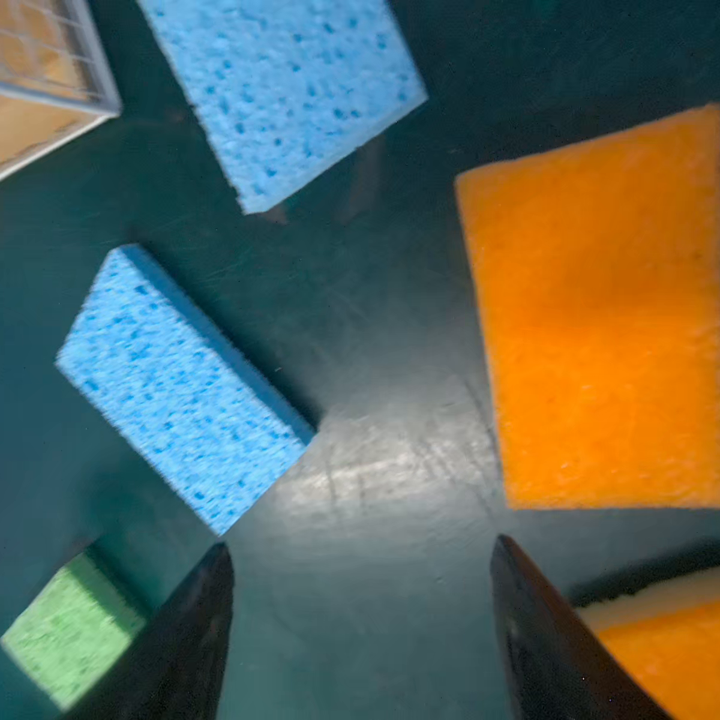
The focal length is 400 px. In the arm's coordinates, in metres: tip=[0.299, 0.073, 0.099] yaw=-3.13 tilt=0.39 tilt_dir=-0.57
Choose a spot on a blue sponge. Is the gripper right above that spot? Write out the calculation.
Blue sponge: pixel (147, 358)
Spot straight below the gripper: (413, 406)
Offset right in the picture ≈ -0.121 m
Offset up in the picture ≈ 0.014 m
Picture right, in the arm's axes = (cos(yaw), sin(yaw)) = (cos(-3.13), sin(-3.13)) = (-1.000, -0.012)
Picture up, in the arm's axes = (-sin(yaw), cos(yaw)) = (0.012, -1.000)
Move = offset right * picture right + offset up * picture up = -0.121 * (-1.000, -0.012) + 0.014 * (0.012, -1.000) = (0.121, -0.013) m
Goal = tip + move = (0.299, 0.073) + (0.121, -0.013) = (0.420, 0.060) m
Distance to move = sqrt(0.121^2 + (-0.013)^2) = 0.122 m
Lined up (within 0.02 m)? 0.122 >= 0.02, so no
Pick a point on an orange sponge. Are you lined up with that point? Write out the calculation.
Orange sponge: pixel (591, 223)
Spot straight below the gripper: (413, 406)
Offset right in the picture ≈ 0.054 m
Offset up in the picture ≈ 0.070 m
Picture right, in the arm's axes = (cos(yaw), sin(yaw)) = (cos(-3.13), sin(-3.13)) = (-1.000, -0.012)
Picture up, in the arm's axes = (-sin(yaw), cos(yaw)) = (0.012, -1.000)
Move = offset right * picture right + offset up * picture up = 0.054 * (-1.000, -0.012) + 0.070 * (0.012, -1.000) = (-0.053, -0.071) m
Goal = tip + move = (0.299, 0.073) + (-0.053, -0.071) = (0.246, 0.002) m
Distance to move = sqrt((-0.053)^2 + (-0.071)^2) = 0.089 m
Lined up (within 0.02 m)? 0.089 >= 0.02, so no
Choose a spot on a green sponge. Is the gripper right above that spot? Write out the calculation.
Green sponge: pixel (80, 623)
Spot straight below the gripper: (413, 406)
Offset right in the picture ≈ -0.201 m
Offset up in the picture ≈ -0.157 m
Picture right, in the arm's axes = (cos(yaw), sin(yaw)) = (cos(-3.13), sin(-3.13)) = (-1.000, -0.012)
Picture up, in the arm's axes = (-sin(yaw), cos(yaw)) = (0.012, -1.000)
Move = offset right * picture right + offset up * picture up = -0.201 * (-1.000, -0.012) + (-0.157) * (0.012, -1.000) = (0.199, 0.159) m
Goal = tip + move = (0.299, 0.073) + (0.199, 0.159) = (0.498, 0.232) m
Distance to move = sqrt(0.199^2 + 0.159^2) = 0.255 m
Lined up (within 0.02 m)? 0.255 >= 0.02, so no
